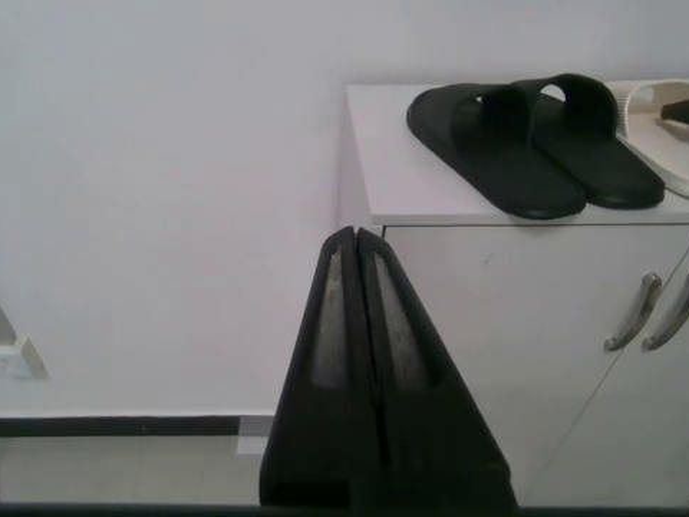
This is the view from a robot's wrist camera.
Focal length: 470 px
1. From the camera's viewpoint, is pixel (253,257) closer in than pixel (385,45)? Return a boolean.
False
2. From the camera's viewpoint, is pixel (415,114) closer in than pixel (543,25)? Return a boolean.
True
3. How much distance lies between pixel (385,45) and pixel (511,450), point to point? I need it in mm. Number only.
430
